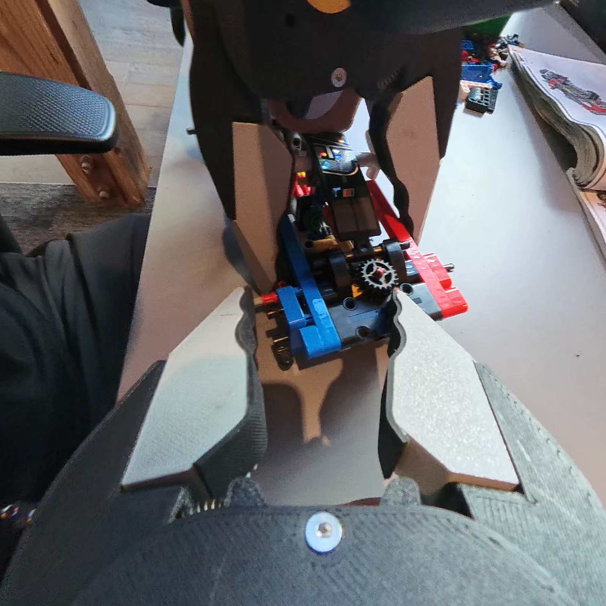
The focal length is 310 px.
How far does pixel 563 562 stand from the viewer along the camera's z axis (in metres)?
0.045

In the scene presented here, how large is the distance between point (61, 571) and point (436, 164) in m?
0.188

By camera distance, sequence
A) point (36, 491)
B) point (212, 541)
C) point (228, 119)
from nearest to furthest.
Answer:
point (212, 541) → point (228, 119) → point (36, 491)

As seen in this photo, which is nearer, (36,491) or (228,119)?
(228,119)

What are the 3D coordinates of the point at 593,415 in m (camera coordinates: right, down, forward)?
(0.184, 0.071, 0.178)

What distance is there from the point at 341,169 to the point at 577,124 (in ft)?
0.955

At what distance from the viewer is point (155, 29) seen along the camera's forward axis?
5.703 ft

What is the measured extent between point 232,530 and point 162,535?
0.011 m

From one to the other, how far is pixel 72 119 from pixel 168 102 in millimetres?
1406

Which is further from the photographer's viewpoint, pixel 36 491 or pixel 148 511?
pixel 36 491

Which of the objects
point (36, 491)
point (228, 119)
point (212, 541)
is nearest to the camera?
point (212, 541)

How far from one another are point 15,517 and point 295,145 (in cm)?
26.4

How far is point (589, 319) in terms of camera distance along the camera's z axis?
8.42 inches

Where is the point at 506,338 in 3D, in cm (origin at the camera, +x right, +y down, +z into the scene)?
(14.1, 2.5, 20.1)

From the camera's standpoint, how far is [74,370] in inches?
10.25

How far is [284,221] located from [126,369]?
119 millimetres

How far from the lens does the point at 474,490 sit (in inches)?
2.20

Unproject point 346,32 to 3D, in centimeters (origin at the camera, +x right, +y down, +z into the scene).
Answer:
(1.6, -9.2, 11.0)

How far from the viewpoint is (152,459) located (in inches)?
2.53

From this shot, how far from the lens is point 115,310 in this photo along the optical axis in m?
0.295

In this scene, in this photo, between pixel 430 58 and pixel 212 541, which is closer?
pixel 212 541

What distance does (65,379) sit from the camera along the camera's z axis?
0.794ft

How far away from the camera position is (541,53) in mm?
427
